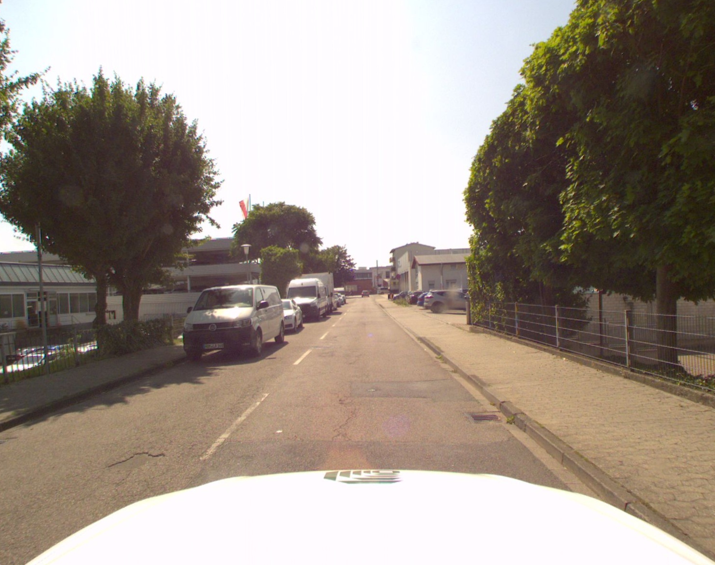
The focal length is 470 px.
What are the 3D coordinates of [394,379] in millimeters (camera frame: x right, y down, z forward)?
(654, 1727, 8285)

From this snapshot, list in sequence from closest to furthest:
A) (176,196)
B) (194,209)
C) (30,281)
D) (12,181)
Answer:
1. (12,181)
2. (176,196)
3. (194,209)
4. (30,281)

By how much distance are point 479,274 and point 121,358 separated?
35.2 ft

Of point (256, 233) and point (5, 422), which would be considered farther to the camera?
point (256, 233)

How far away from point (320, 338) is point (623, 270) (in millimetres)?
10332

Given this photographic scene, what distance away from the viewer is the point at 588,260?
8652mm

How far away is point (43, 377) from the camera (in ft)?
31.0

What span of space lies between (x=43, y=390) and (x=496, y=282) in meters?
11.2

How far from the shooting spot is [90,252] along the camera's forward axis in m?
11.9

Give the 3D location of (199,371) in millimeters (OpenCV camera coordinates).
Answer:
(-3451, 1922, 10098)

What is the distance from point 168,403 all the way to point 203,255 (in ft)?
184

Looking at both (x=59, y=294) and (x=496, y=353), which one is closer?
(x=496, y=353)

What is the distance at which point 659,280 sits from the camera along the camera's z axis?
7.18m

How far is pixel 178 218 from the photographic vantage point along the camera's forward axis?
48.1 ft

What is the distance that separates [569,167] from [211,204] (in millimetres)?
11156

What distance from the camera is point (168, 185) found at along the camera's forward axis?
41.5 ft

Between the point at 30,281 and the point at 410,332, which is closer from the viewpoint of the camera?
the point at 410,332

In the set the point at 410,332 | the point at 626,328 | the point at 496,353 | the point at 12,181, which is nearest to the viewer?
the point at 626,328

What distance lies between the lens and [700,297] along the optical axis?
920 cm

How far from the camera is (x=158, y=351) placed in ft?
44.4

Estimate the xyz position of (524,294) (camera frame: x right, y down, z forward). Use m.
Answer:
(5.27, 0.39, 14.74)

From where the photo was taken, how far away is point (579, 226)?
8.15m

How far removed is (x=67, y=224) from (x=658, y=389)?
43.1 feet
